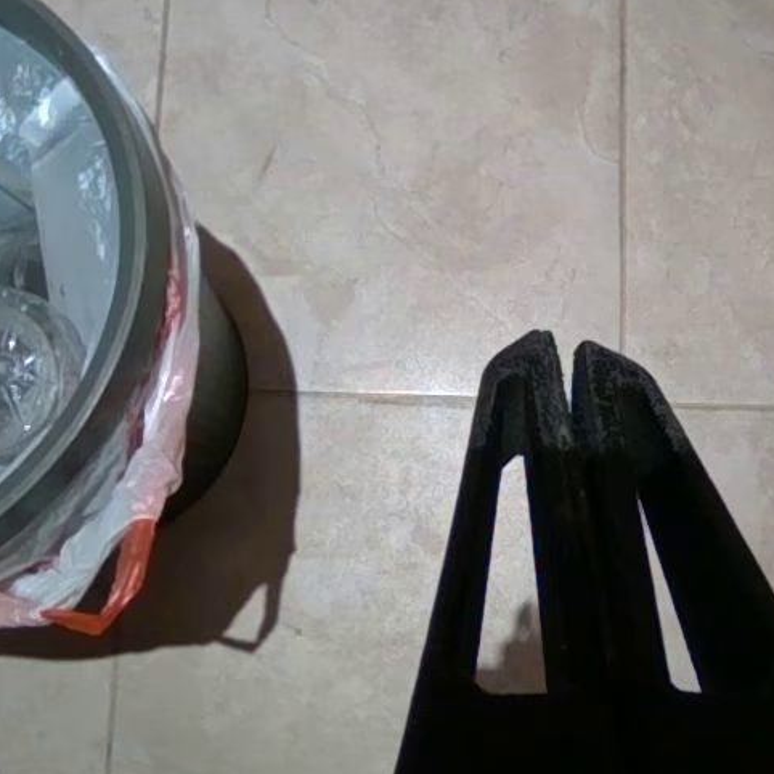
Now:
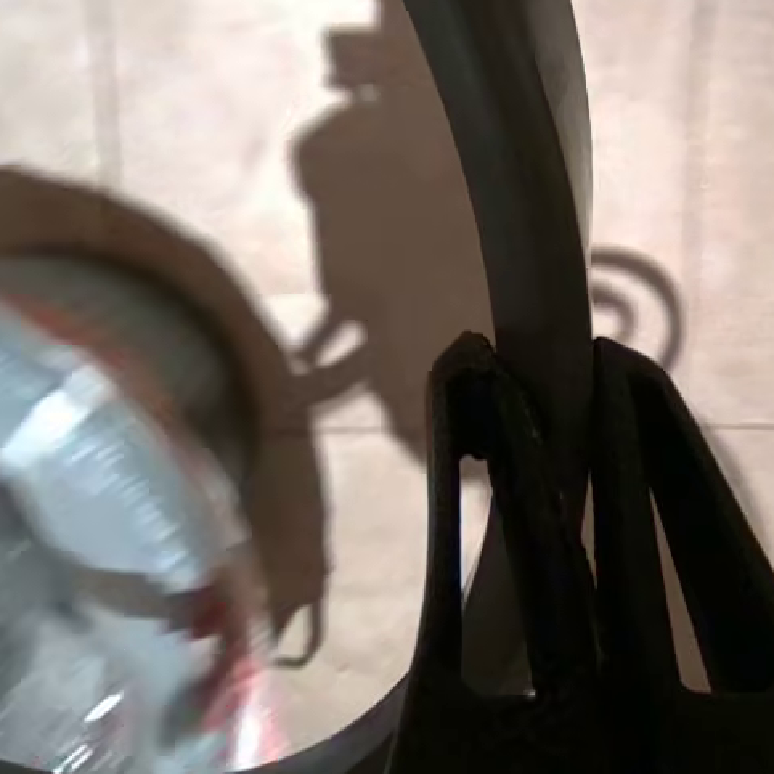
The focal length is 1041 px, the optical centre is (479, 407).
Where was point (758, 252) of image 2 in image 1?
[679, 252]
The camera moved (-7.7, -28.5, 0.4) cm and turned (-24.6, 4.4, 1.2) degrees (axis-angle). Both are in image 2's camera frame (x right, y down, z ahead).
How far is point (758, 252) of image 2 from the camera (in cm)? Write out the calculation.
Same point in image 1: (679, 252)
Lens distortion: small
Corrected for the turn = (679, 252) rotated by (24.6, -4.4, -1.2) degrees = (615, -269)
Shift in y = -269 - 252 = -521 px
Pixels from centre = -269 - 407 = -676 px
Depth = (focal length · move down - pixels from centre · move ahead) / shift = (1041 · (-28.5) - (-676) · 0.4) / (-521) = (-29668.5 - (-270.4)) / (-521) = -29398.1 / (-521) = 56.4 cm
